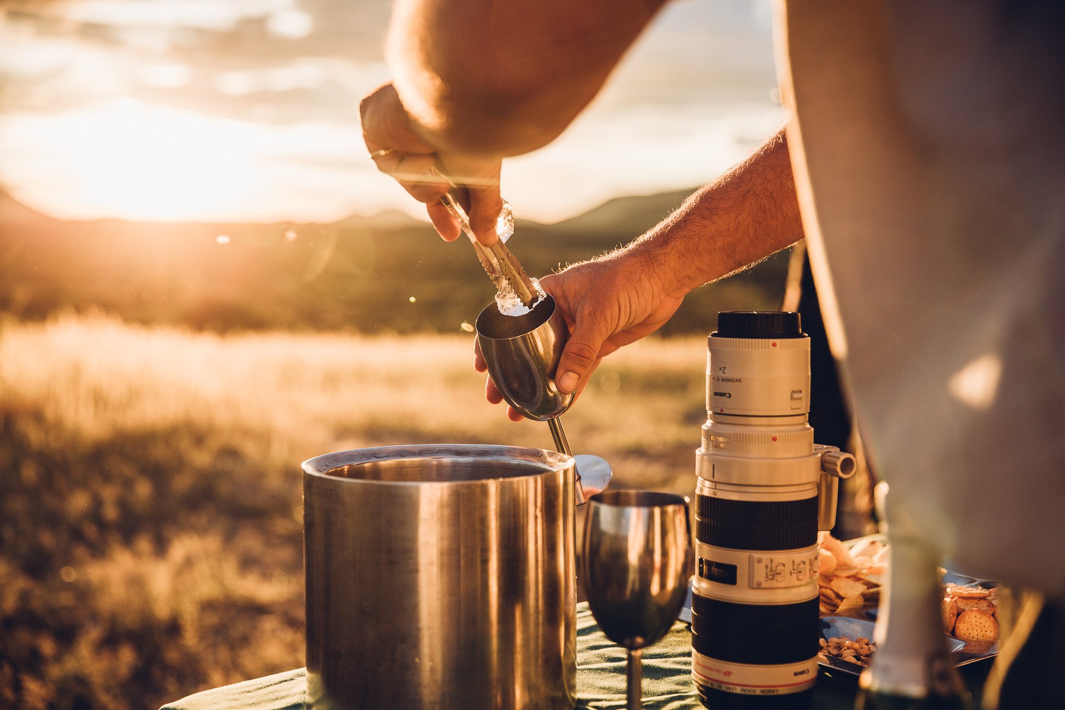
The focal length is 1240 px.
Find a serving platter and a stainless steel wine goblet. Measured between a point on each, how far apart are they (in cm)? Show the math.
Serving platter: at (869, 622), depth: about 94.7 cm
Stainless steel wine goblet: at (533, 378), depth: about 95.0 cm
Offset across the image: about 31.6 cm
Depth offset = 95.0 - 94.7 = 0.3 cm
Total distance = sqrt(offset across the image^2 + depth offset^2) = sqrt(31.6^2 + 0.3^2) = 31.6 cm
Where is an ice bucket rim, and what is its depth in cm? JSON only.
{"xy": [435, 453], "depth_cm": 87.7}
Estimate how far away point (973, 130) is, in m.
0.60
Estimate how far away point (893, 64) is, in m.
0.62
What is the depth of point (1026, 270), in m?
0.59
